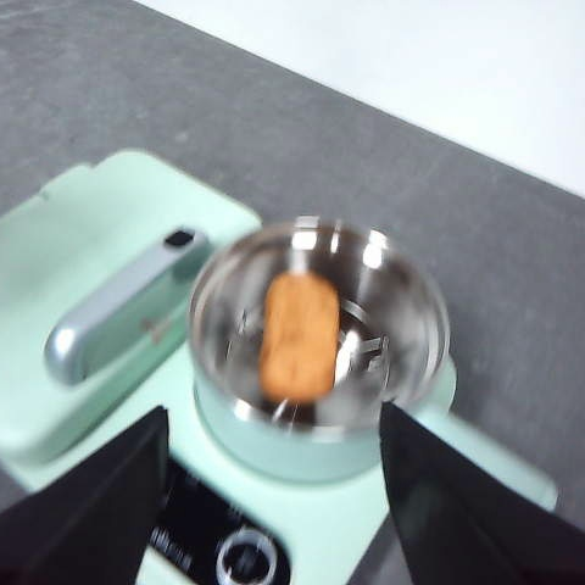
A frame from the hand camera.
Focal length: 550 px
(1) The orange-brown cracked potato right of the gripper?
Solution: yep
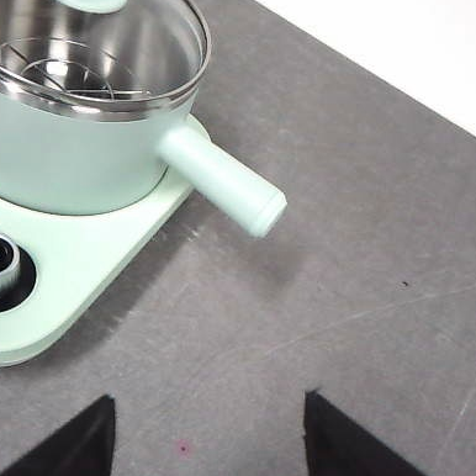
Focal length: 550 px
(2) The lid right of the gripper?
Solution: nope
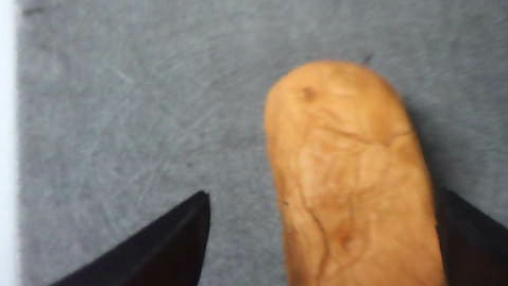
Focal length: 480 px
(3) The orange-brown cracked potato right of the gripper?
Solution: yep
